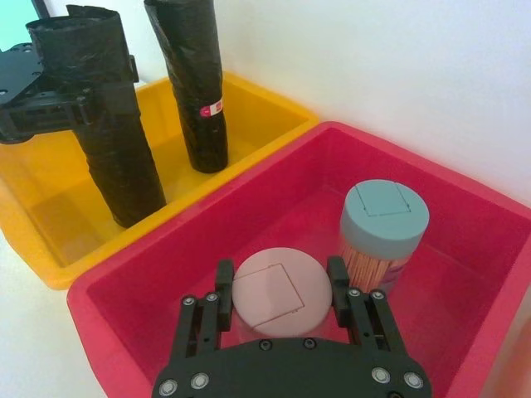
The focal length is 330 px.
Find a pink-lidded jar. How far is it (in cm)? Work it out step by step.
Location: (270, 297)
Endpoints: (232, 291), (331, 291)
Apparent span = 331 - 232 = 99 px
Actual span: about 4.5 cm
Distance from the camera = focal length * actual span / apparent span = 330 * 4.5 / 99 = 15.0 cm
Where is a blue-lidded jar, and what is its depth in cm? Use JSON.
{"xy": [383, 223], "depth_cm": 18.0}
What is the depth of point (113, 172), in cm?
23.3
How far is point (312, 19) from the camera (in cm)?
25.9
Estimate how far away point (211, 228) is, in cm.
22.6
